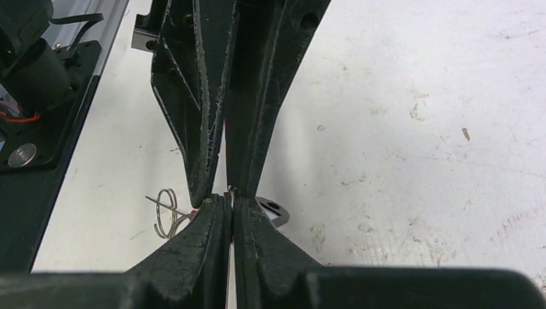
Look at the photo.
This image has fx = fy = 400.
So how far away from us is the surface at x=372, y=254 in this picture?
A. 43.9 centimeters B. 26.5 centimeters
B
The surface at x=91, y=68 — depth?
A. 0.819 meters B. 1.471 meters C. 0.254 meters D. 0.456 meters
D
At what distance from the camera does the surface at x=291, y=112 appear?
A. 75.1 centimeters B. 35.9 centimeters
B
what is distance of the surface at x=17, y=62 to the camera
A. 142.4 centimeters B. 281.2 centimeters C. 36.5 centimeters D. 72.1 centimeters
C
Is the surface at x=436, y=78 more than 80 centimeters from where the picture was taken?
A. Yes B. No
B
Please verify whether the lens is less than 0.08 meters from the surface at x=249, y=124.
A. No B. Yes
A
